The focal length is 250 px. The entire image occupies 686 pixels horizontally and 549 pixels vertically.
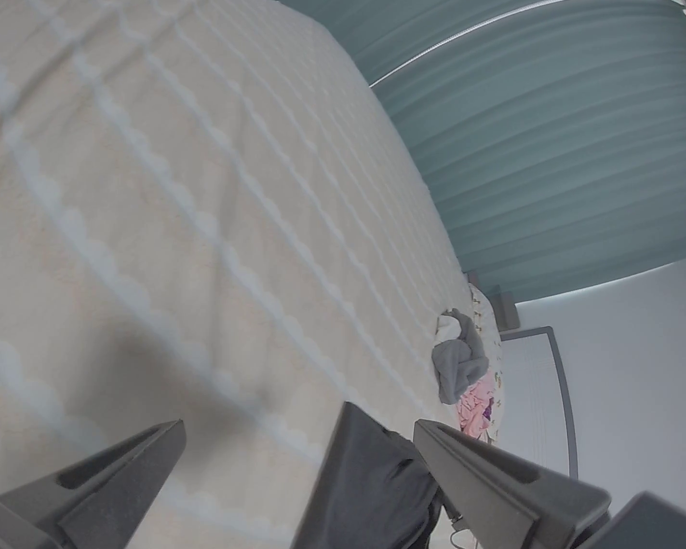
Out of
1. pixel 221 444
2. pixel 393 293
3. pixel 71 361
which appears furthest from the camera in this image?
pixel 393 293

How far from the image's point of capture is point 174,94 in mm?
173

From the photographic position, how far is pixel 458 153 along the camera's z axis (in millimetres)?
1310

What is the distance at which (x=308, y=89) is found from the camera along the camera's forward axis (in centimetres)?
41.2

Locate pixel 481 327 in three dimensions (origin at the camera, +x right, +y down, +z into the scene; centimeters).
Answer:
(69.8, 24.5, 117.8)

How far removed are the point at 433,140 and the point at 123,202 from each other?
153.2 centimetres

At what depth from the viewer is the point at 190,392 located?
125 mm

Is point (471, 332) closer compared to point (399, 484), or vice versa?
point (399, 484)

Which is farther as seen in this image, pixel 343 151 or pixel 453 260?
pixel 453 260

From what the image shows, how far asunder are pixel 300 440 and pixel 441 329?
466 mm

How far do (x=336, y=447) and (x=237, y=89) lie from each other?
1.331ft

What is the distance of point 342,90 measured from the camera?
1.960ft

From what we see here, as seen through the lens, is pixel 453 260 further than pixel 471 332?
Yes

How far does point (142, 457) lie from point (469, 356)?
63.7cm

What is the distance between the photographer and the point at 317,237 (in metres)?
0.288

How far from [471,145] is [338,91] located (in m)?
1.028

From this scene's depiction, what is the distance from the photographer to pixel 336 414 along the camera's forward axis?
22.8cm

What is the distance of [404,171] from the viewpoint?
2.725ft

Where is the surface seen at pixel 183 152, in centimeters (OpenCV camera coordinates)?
(-12.4, -10.4, 17.0)

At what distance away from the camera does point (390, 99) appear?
1.250 metres

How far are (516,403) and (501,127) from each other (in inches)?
56.50

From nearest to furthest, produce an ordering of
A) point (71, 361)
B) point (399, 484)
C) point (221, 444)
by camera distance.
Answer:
point (71, 361), point (221, 444), point (399, 484)

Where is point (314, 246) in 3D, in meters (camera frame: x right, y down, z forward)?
(-0.031, -0.031, 0.277)
